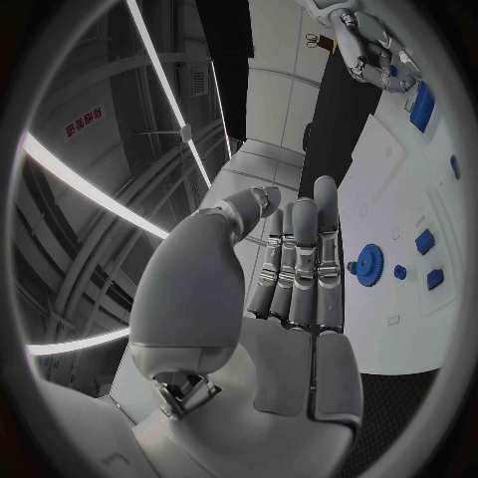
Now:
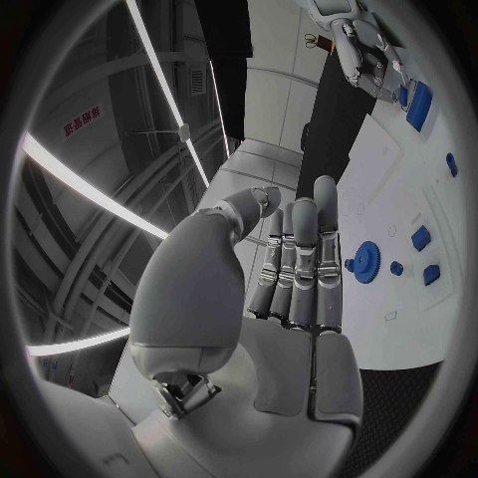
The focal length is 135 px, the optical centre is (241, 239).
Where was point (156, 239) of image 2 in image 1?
[158, 239]
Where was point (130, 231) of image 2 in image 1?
[132, 231]
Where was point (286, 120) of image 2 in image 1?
[288, 121]
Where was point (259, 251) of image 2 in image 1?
[260, 251]
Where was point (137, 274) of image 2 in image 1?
[139, 274]
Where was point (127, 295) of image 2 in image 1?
[129, 295]
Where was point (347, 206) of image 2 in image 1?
[349, 208]
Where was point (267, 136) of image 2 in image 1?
[269, 137]
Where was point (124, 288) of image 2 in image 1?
[126, 288]
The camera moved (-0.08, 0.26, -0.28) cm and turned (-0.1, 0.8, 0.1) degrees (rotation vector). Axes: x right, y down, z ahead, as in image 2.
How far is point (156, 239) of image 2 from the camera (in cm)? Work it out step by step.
In image 1: (158, 239)
Lens distortion: too large to triangulate
Depth: about 210.6 cm
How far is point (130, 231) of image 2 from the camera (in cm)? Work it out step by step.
In image 1: (132, 231)
Lens distortion: too large to triangulate
Depth: about 158.3 cm
